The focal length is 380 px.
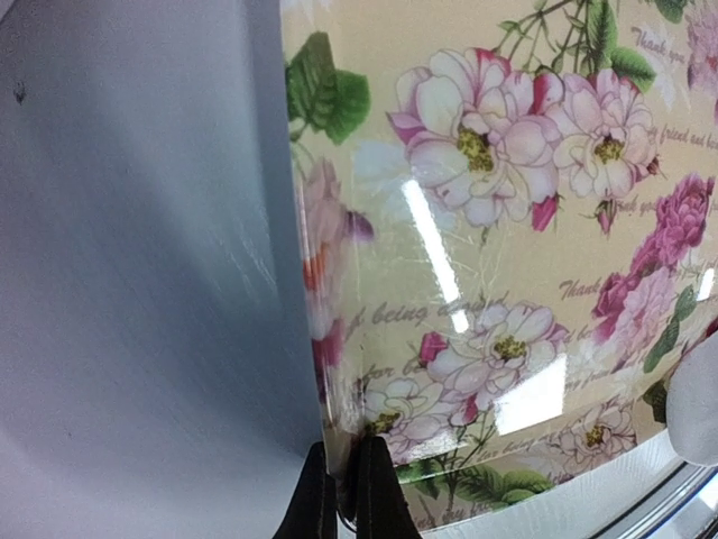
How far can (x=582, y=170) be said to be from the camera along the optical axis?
0.253 ft

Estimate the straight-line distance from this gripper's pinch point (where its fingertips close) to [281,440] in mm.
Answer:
19

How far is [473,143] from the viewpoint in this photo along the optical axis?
71 millimetres

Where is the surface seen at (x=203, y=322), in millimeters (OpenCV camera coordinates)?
(-32, 13, 79)

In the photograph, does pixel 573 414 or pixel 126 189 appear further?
pixel 573 414

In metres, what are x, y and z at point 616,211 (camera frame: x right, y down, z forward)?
(0.070, -0.013, 0.083)

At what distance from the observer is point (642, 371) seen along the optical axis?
111mm

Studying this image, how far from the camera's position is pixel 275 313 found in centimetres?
8.1

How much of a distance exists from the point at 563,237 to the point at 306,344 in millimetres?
66

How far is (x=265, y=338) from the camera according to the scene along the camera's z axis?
0.271 feet

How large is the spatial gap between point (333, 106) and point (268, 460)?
0.300 feet

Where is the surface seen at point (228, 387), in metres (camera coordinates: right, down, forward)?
(-0.029, 0.030, 0.085)

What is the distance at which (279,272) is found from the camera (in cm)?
7.8

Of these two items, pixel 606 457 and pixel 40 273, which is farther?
pixel 606 457

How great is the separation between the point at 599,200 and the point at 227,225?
8.7 centimetres

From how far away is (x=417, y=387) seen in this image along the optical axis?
0.09m

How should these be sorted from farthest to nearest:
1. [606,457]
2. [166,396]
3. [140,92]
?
[606,457] > [166,396] > [140,92]

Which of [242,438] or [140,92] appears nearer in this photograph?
[140,92]

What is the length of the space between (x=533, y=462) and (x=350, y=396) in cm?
7.4

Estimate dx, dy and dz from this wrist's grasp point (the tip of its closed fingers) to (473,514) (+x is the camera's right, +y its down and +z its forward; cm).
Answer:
(3.9, 2.7, 0.3)

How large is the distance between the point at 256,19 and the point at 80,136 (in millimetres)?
42

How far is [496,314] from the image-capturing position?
8.6cm

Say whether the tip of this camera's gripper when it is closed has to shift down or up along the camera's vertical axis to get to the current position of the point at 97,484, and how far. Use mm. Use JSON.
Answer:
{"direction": "down", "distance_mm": 20}

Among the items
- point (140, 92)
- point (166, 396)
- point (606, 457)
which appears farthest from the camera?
point (606, 457)

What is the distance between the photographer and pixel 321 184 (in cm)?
6.8

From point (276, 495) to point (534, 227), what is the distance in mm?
105

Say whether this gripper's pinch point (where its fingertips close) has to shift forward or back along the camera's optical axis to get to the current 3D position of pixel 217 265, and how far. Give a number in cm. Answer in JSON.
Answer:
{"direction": "back", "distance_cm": 1.9}
